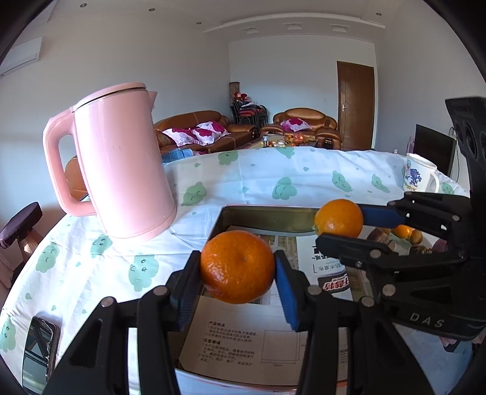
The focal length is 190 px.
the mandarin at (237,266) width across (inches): 1.7
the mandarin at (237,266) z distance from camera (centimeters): 9.5
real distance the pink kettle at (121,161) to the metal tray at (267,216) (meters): 0.209
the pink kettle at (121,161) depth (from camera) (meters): 0.207
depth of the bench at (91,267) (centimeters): 20.0
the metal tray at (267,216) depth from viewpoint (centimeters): 24.0
